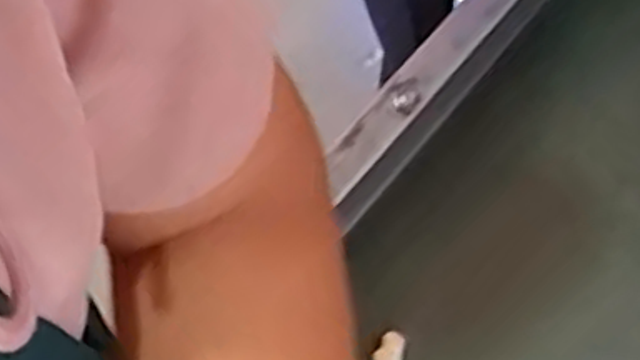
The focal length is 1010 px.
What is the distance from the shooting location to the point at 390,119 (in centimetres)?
56.4

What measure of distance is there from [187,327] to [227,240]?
0.032m

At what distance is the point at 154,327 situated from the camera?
0.332 m

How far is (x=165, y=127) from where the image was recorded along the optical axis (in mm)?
271

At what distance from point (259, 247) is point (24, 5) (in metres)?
0.137

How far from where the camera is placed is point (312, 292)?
1.064 feet

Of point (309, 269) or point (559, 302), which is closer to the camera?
point (309, 269)

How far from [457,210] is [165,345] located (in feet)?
0.804

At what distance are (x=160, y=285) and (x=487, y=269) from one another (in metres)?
0.233

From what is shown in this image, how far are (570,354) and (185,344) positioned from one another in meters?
0.239

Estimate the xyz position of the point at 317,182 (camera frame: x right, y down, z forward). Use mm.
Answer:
(-1, 1, 336)

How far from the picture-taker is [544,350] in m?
0.495

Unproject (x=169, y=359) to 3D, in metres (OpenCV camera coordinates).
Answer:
(-0.050, 0.059, 0.327)

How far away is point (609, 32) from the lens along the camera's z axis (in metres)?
0.596

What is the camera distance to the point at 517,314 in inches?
19.94

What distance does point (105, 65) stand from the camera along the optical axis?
239mm

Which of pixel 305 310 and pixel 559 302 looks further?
pixel 559 302

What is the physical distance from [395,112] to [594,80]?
0.365ft

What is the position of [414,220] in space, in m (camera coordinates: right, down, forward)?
(0.048, 0.022, 0.534)

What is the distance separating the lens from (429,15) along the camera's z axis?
696mm
